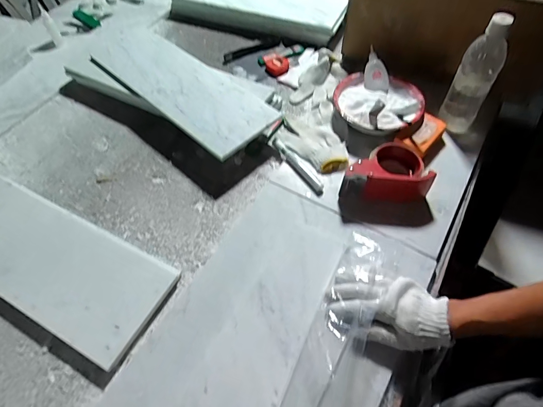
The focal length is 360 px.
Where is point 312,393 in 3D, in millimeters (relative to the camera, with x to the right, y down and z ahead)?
(51, 237, 453)

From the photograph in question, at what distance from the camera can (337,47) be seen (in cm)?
90.2

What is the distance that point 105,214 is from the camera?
647 millimetres

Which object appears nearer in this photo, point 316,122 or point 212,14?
point 316,122

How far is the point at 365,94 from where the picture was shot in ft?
2.363

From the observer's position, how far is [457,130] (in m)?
0.806

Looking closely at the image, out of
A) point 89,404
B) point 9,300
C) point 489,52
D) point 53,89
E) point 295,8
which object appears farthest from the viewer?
point 295,8

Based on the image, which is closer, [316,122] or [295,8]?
[316,122]

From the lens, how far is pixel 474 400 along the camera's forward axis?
49.9 centimetres

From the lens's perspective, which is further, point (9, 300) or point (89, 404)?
point (9, 300)

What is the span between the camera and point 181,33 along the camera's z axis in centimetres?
100.4

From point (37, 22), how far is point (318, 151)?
0.793 m

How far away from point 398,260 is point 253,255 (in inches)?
8.84

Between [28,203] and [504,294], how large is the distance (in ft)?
2.443

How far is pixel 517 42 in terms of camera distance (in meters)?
0.608

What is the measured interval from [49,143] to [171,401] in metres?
0.590

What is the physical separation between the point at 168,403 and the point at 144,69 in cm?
65.2

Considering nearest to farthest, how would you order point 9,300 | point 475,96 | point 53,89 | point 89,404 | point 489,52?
point 89,404
point 9,300
point 489,52
point 475,96
point 53,89

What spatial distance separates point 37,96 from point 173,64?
0.335m

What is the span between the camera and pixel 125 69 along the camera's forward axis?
0.790m

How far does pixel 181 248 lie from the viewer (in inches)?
23.63

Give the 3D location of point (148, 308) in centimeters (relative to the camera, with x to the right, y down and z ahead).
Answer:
(-18.2, 15.4, 53.4)

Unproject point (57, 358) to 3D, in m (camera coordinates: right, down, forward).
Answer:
(-0.301, 0.218, 0.510)
